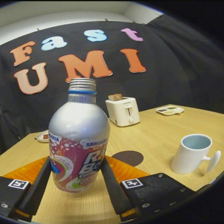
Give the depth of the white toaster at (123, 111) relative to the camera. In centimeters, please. 59.3
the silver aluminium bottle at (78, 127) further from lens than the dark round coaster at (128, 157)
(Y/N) N
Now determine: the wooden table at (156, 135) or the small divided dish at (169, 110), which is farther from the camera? small divided dish
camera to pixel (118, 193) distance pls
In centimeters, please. 7.3
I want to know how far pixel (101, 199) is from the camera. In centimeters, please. 17.3
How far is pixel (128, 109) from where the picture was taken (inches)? 23.3
